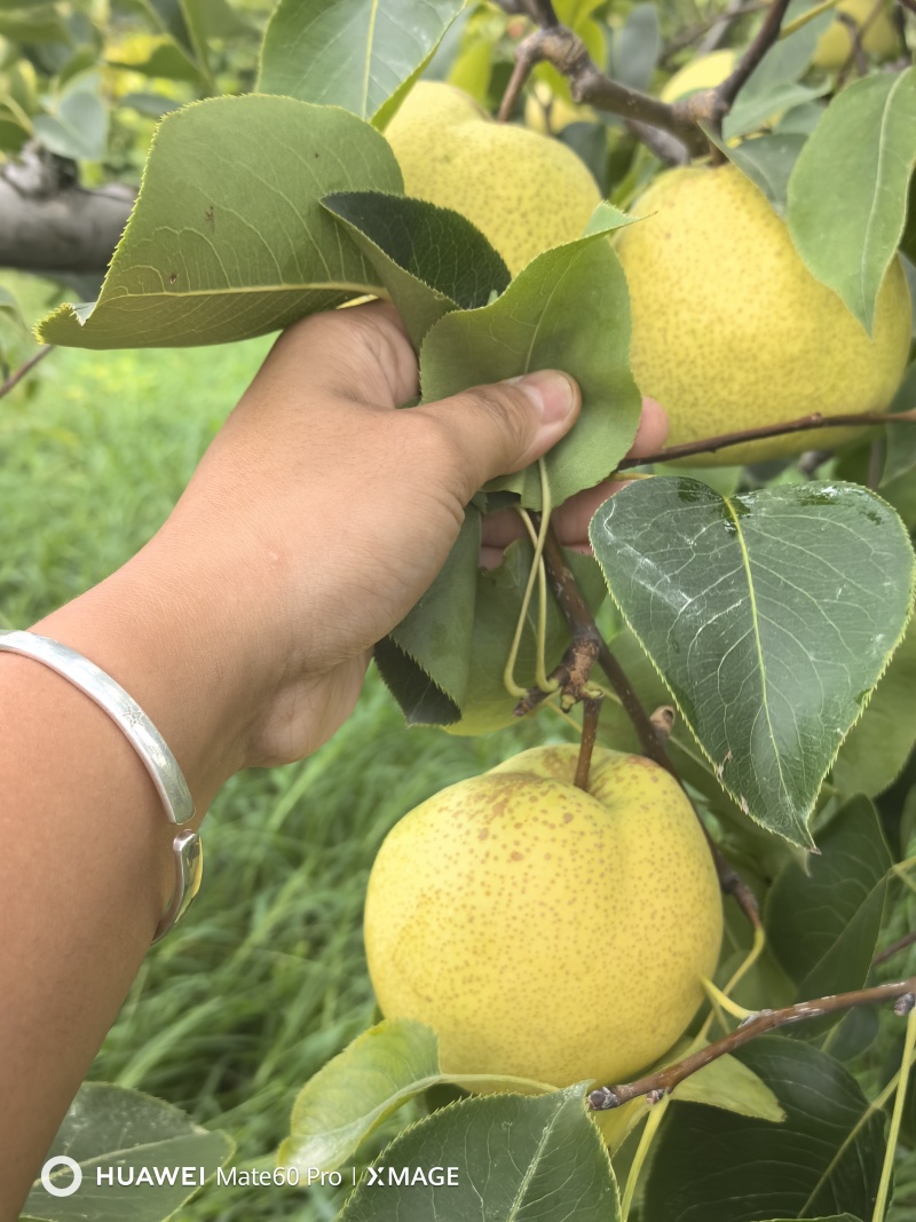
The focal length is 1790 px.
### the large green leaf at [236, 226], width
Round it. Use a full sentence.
To fit around the large green leaf at [236, 226], the fingers should spread 6cm.

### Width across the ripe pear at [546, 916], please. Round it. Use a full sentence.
Width-wise, the ripe pear at [546, 916] comes in at 9cm.

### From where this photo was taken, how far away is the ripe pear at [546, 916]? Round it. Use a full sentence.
The camera's distance to the ripe pear at [546, 916] comes out to 43cm.

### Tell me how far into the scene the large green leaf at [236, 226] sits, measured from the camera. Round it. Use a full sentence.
The camera sees the large green leaf at [236, 226] at a depth of 43cm.

